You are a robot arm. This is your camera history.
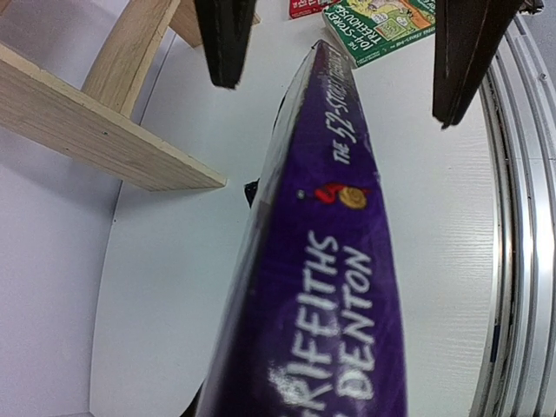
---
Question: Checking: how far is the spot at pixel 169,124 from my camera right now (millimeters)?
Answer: 598 mm.

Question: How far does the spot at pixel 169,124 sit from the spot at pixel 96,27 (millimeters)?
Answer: 340 mm.

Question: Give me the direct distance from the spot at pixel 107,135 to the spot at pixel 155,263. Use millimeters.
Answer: 267 mm.

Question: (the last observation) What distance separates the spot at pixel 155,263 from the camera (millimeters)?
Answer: 503 mm.

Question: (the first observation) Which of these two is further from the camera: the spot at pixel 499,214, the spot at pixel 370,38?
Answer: The spot at pixel 370,38.

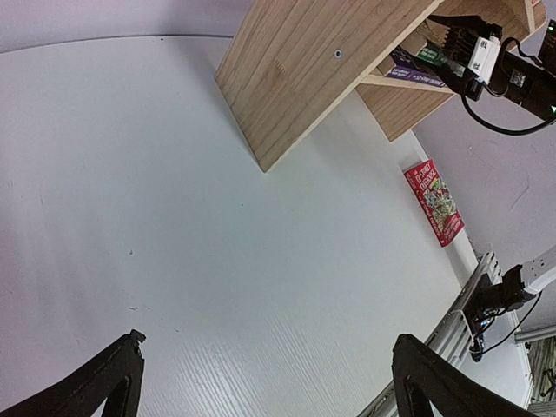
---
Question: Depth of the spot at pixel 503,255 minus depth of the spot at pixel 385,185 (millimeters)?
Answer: 97 mm.

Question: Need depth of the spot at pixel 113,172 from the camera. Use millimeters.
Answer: 327 mm.

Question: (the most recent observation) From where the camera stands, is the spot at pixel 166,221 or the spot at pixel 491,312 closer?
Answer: The spot at pixel 166,221.

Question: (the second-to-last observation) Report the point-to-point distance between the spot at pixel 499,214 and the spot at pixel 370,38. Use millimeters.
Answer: 313 mm.

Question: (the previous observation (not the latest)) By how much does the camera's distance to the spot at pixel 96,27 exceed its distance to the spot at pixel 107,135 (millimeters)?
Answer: 235 mm.

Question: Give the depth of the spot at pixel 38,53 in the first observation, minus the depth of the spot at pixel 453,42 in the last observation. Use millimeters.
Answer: 217 mm.

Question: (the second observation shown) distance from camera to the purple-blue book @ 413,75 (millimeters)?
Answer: 318 mm.

